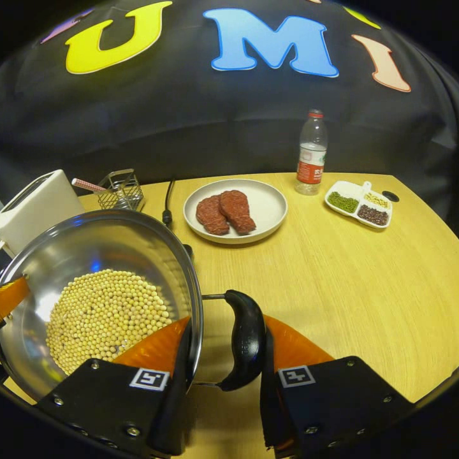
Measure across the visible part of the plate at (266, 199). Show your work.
Real size ≈ 19.9 cm
Edge pixels: (183, 211), (286, 211)
Size in the image = 286 - 183 = 103 px
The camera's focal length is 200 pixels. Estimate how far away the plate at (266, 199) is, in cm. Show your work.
Distance from the camera = focal length · real size / size in the image = 200 · 19.9 / 103 = 38.6 cm
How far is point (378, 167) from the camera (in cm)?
48.2
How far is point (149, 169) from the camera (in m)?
0.523
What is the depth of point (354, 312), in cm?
21.8
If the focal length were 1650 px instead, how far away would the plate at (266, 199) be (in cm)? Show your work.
Distance from the camera = focal length · real size / size in the image = 1650 · 19.9 / 103 = 318.8 cm
